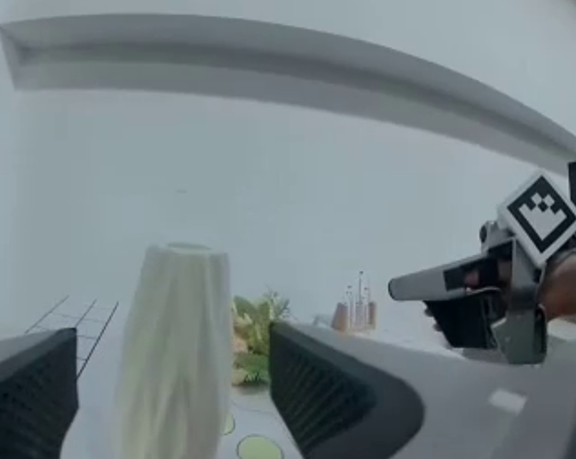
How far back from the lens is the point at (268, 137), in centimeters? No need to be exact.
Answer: 76 cm
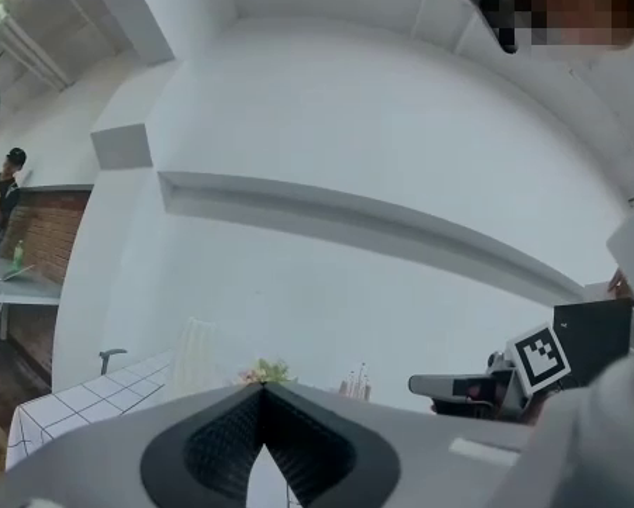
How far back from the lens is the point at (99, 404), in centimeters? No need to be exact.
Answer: 18 cm
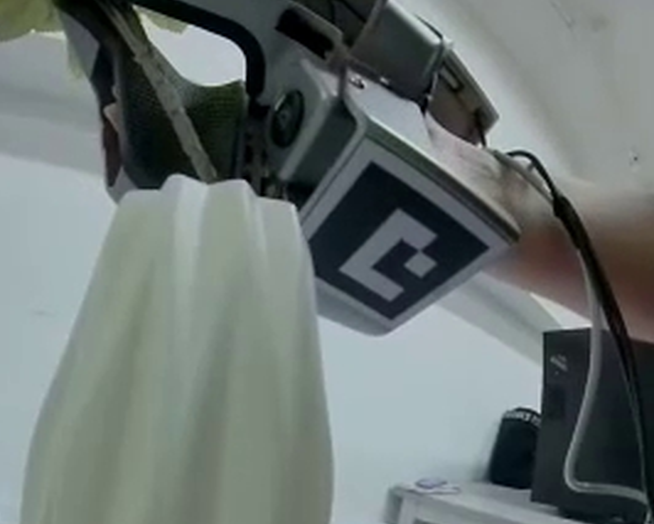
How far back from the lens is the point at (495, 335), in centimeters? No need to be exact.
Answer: 161 cm
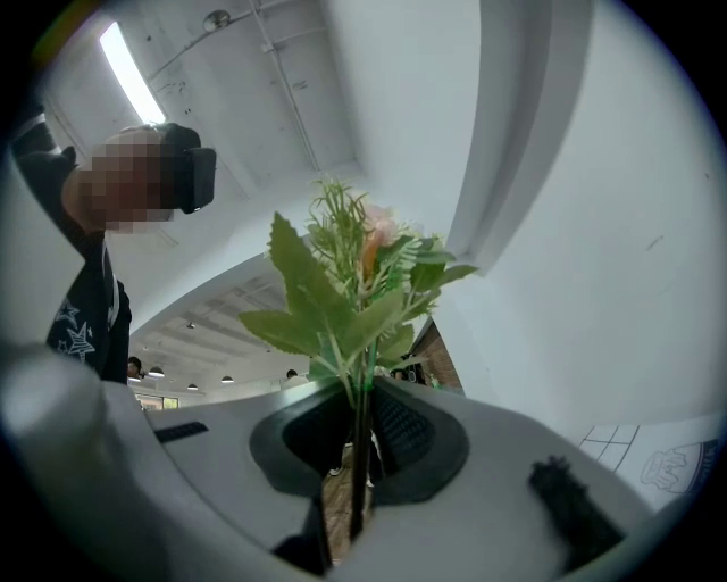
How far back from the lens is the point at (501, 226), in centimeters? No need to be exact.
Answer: 49 cm
